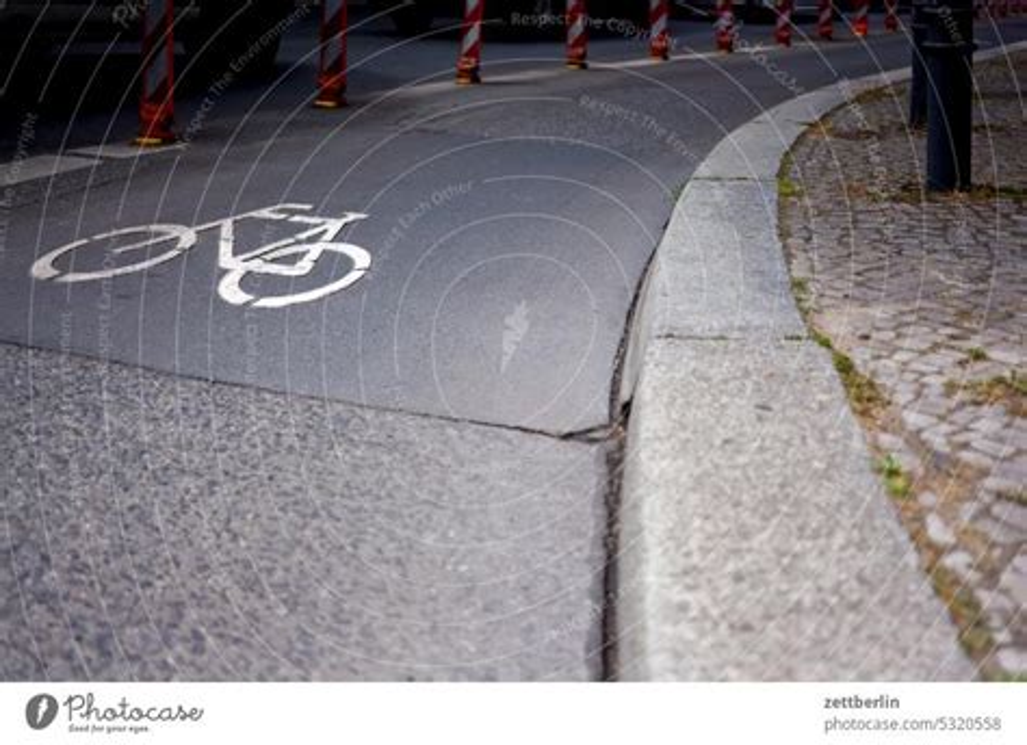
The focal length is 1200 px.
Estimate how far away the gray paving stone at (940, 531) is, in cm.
212.3
